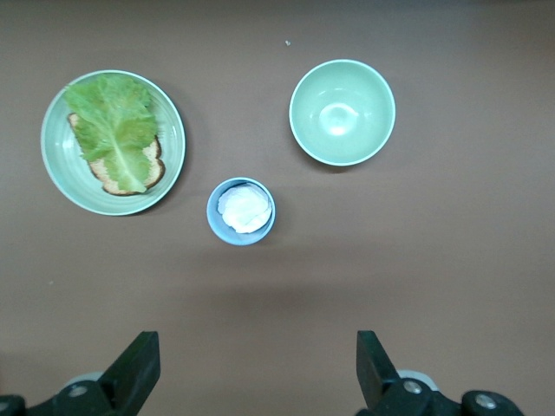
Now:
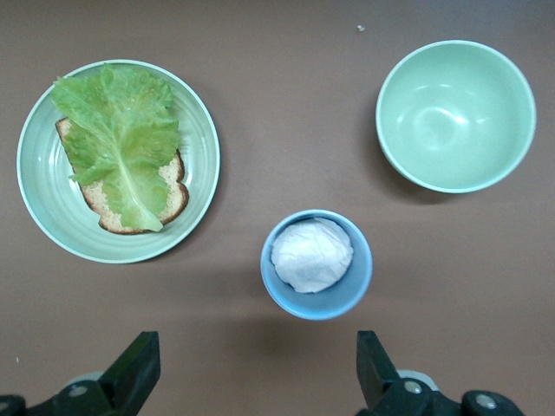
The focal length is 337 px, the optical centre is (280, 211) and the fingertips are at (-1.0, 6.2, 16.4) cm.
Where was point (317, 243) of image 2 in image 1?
[250, 200]
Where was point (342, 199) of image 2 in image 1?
[273, 170]
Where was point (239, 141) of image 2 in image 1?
[200, 128]
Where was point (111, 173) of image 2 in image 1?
[109, 153]
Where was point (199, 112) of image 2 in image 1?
[169, 108]
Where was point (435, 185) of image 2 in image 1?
[330, 161]
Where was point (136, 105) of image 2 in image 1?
[124, 104]
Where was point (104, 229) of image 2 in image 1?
[106, 192]
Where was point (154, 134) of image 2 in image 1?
[138, 125]
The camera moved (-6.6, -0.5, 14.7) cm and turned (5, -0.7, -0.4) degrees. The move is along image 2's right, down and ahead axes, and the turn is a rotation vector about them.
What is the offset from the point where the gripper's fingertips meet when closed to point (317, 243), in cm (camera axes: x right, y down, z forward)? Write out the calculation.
Match in image 1: (250, 200)
Lens distortion: small
Corrected for the turn = (250, 200) rotated by (-5, 0.7, 0.4) degrees = (254, 229)
Parallax in x = 254 - 317 = -63 px
Pixels from centre = 254 - 280 = -26 px
Depth = (focal length * move right - pixels from centre * move ahead) / parallax = (337 * (-6.6) - (-26) * 14.7) / (-63) = (-2224.2 - (-382.2)) / (-63) = -1842 / (-63) = 29.2 cm
Right of the camera = (x - centre x) * depth / focal length = (317 - 280) * 29.2 / 337 = 3.2 cm
Down from the camera = (y - centre y) * depth / focal length = (243 - 211) * 29.2 / 337 = 2.8 cm
Offset = (right, down, depth) - fingertips = (3.2, 2.8, 29.2) - (-1.0, 6.2, 16.4) = (4.2, -3.4, 12.8) cm
Is that point where the fingertips would close? no
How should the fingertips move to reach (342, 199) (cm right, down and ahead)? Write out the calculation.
Match in image 1: (273, 170)
Lens distortion: small
Corrected for the turn = (273, 170) rotated by (-5, 0.7, 0.4) degrees = (277, 200)
Parallax in x = 277 - 342 = -65 px
Pixels from centre = 277 - 280 = -3 px
Depth = (focal length * move right - pixels from centre * move ahead) / parallax = (337 * (-6.6) - (-3) * 14.7) / (-65) = (-2224.2 - (-44.1)) / (-65) = -2180.1 / (-65) = 33.5 cm
Right of the camera = (x - centre x) * depth / focal length = (342 - 280) * 33.5 / 337 = 6.2 cm
Down from the camera = (y - centre y) * depth / focal length = (199 - 211) * 33.5 / 337 = -1.2 cm
Offset = (right, down, depth) - fingertips = (6.2, -1.2, 33.5) - (-1.0, 6.2, 16.4) = (7.2, -7.4, 17.1) cm
Is that point where the fingertips would close? no
